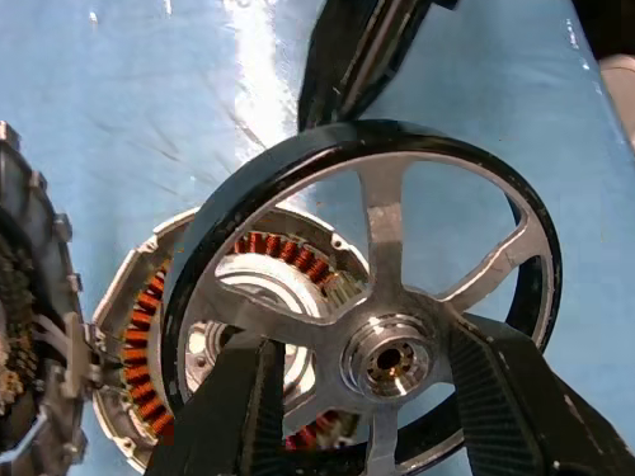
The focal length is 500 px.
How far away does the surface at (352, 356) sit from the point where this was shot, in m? 0.099 m
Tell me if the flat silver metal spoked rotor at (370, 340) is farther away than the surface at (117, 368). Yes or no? No
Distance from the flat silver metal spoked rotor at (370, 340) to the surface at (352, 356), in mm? 5 mm
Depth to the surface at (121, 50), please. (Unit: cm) 25.2 cm
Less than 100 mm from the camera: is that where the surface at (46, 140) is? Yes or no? No
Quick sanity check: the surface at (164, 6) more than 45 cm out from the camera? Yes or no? No
